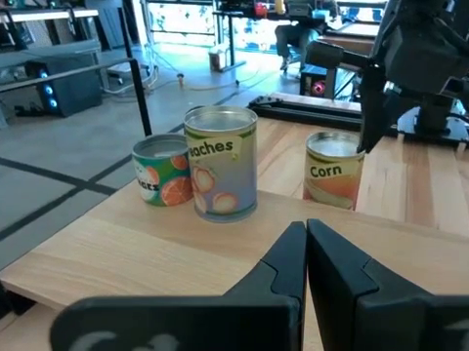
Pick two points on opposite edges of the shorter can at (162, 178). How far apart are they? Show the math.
Actual span: about 8.0 cm
Endpoints: (158, 134), (165, 205)
Span in the image = sqrt((165 - 158)^2 + (205 - 134)^2) = 71 px
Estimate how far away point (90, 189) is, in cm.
191.7
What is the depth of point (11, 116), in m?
2.930
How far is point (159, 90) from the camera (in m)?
3.539
